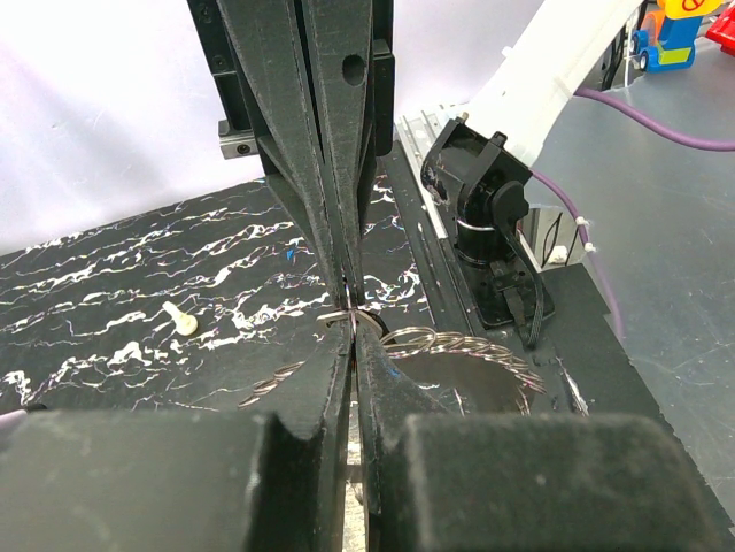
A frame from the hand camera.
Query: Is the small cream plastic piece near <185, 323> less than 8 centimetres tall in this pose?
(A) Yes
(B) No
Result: A
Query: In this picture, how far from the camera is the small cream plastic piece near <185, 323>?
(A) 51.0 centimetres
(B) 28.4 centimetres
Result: A
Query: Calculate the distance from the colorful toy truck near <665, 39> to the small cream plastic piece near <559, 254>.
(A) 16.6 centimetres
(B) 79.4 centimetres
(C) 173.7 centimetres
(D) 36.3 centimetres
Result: D
